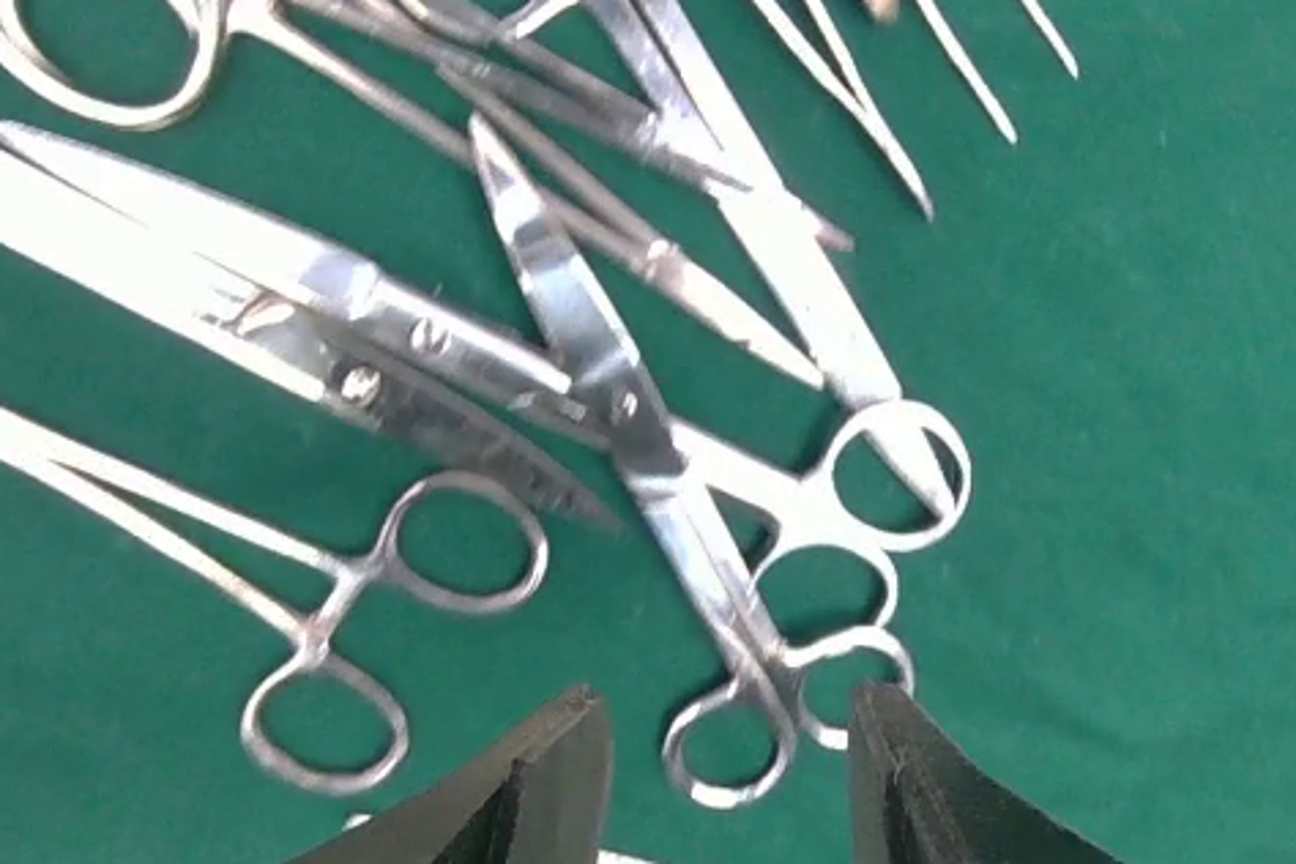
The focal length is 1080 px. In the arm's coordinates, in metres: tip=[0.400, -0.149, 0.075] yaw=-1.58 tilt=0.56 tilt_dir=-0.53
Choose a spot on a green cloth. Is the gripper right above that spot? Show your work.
Green cloth: pixel (1275, 337)
Going straight down, the gripper lands at: (651, 567)
Gap right in the image ≈ 0.128 m
Gap up in the image ≈ 0.034 m
Image right, in the arm's axes = (cos(yaw), sin(yaw)) = (cos(-1.58), sin(-1.58)) = (-0.009, -1.000)
Image up, in the arm's axes = (-sin(yaw), cos(yaw)) = (1.000, -0.009)
Move = gap right × image right + gap up × image up = 0.128 × (-0.009, -1.000) + 0.034 × (1.000, -0.009) = (0.033, -0.128) m
Target = tip + move = (0.400, -0.149) + (0.033, -0.128) = (0.433, -0.277) m
Length of the move = √(0.033² + (-0.128)²) = 0.132 m
Lined up (within 0.02 m)? 0.132 ≥ 0.02, so no
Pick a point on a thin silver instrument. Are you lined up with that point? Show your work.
Thin silver instrument: pixel (91, 477)
Going straight down, the gripper lands at: (651, 567)
Gap right in the image ≈ -0.086 m
Gap up in the image ≈ 0.026 m
Image right, in the arm's axes = (cos(yaw), sin(yaw)) = (cos(-1.58), sin(-1.58)) = (-0.009, -1.000)
Image up, in the arm's axes = (-sin(yaw), cos(yaw)) = (1.000, -0.009)
Move = gap right × image right + gap up × image up = -0.086 × (-0.009, -1.000) + 0.026 × (1.000, -0.009) = (0.027, 0.086) m
Target = tip + move = (0.400, -0.149) + (0.027, 0.086) = (0.427, -0.063) m
Length of the move = √(0.027² + 0.086²) = 0.090 m
Lined up (within 0.02 m)? 0.090 ≥ 0.02, so no
